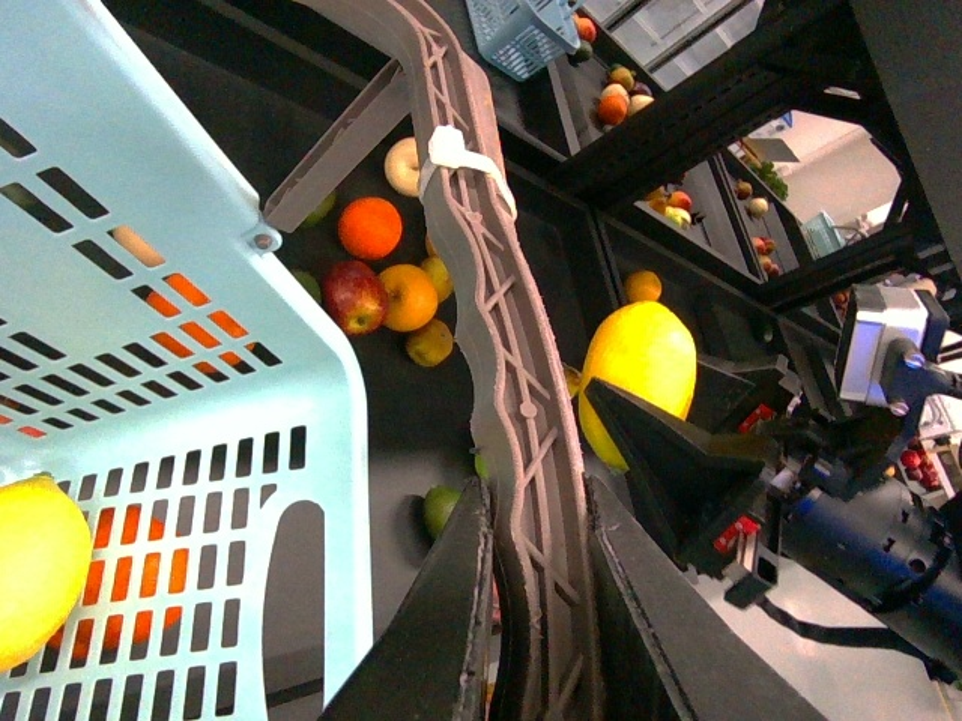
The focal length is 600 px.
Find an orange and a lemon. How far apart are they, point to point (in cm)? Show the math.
Orange: pixel (369, 226), depth ≈ 72.2 cm
Lemon: pixel (41, 604), depth ≈ 26.3 cm
Gap across the image ≈ 28.2 cm
Depth gap = 72.2 - 26.3 = 45.9 cm
Total distance = sqrt(gap across the image^2 + depth gap^2) = sqrt(28.2^2 + 45.9^2) = 53.9 cm
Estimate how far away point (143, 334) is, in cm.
26.3
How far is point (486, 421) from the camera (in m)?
0.10
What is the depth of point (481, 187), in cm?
12.5
